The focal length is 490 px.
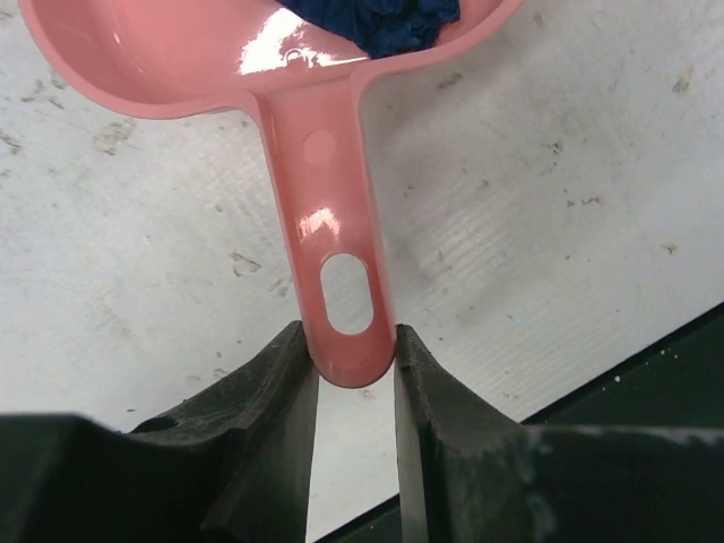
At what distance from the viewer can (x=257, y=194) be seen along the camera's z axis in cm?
22.2

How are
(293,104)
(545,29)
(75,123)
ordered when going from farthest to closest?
1. (75,123)
2. (545,29)
3. (293,104)

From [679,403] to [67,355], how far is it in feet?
1.02

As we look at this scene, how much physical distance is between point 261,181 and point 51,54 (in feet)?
0.33

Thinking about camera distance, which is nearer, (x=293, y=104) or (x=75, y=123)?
(x=293, y=104)

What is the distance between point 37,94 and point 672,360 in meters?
0.32

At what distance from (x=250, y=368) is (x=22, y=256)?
193 mm

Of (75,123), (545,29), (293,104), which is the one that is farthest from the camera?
(75,123)

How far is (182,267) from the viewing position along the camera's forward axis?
23.3 centimetres

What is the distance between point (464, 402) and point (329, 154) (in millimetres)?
70

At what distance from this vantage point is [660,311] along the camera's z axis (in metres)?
0.23

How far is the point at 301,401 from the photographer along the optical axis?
11.0cm

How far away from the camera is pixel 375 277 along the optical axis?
0.13 metres

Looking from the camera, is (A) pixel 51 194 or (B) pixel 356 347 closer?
(B) pixel 356 347

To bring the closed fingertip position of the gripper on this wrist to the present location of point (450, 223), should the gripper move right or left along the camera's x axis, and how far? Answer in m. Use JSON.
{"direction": "right", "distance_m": 0.043}

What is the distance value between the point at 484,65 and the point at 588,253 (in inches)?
3.77

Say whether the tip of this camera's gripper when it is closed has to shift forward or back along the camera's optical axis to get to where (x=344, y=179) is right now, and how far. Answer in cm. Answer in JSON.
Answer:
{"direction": "back", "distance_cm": 2.4}

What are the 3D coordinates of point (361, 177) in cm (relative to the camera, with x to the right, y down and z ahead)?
(0.0, -2.4, 12.5)

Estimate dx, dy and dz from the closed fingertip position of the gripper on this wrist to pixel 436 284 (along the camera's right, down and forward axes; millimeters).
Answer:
(37, -13, 80)

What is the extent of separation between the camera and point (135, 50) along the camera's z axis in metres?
0.15

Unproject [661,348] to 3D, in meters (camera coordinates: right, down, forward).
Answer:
(0.146, 0.038, 0.233)

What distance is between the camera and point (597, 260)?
8.74 inches

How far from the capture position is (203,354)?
0.24 m

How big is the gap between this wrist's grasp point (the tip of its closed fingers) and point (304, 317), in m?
0.02

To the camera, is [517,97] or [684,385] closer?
[517,97]

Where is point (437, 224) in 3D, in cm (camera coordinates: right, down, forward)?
(3.4, -2.1, 22.1)

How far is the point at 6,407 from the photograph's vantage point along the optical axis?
260 mm
